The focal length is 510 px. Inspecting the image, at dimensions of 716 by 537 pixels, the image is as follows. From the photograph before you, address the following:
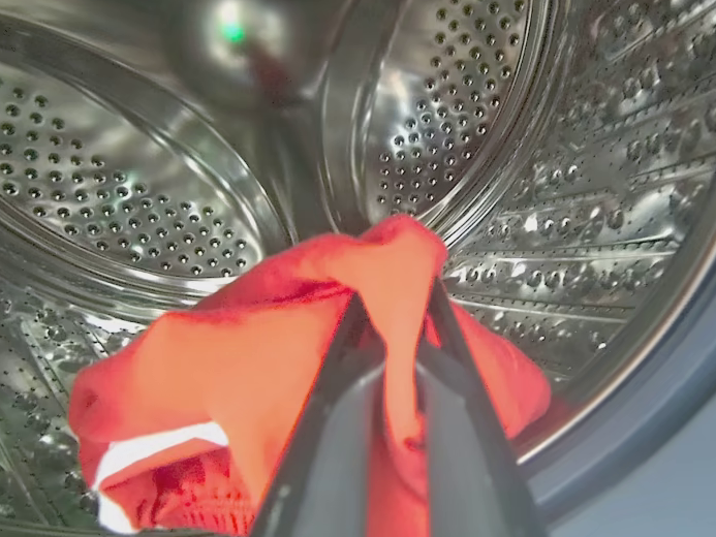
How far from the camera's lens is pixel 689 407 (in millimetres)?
190

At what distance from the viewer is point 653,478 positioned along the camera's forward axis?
196mm

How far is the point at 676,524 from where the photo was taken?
183 mm

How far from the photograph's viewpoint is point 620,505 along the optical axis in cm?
20.3

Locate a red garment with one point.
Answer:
(237, 372)

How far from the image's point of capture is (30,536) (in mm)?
203
